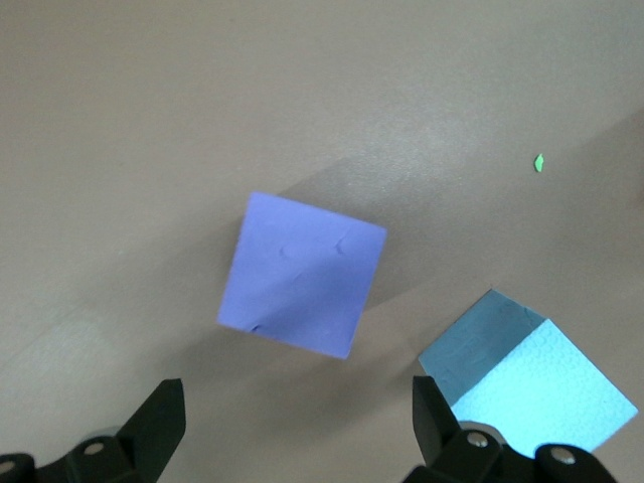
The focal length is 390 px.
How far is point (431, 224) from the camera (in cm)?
21.5
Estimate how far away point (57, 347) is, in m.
0.226
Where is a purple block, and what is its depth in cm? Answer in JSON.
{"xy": [301, 274], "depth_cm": 16.7}
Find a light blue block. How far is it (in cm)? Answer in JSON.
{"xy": [527, 380], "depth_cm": 16.0}
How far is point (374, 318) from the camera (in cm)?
22.1
